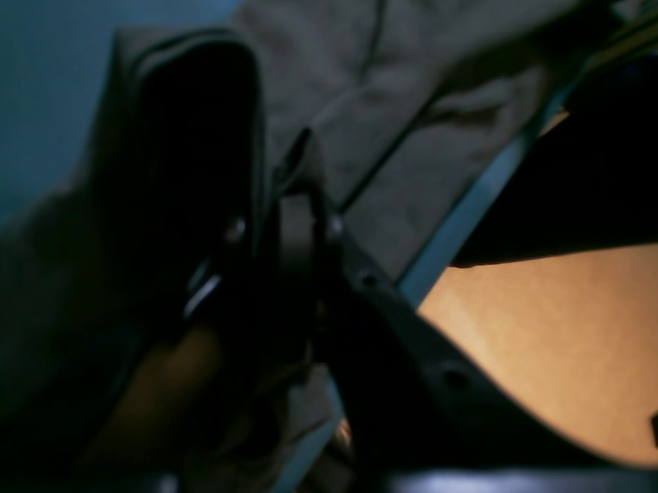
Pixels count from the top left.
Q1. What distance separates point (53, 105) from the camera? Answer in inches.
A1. 6.4in.

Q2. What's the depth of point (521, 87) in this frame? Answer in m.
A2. 0.253m.

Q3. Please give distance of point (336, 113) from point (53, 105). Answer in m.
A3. 0.129m.

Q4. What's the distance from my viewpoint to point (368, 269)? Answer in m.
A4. 0.091m.

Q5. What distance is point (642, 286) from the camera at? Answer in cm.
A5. 149.5cm.

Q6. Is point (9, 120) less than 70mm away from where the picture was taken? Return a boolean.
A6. False

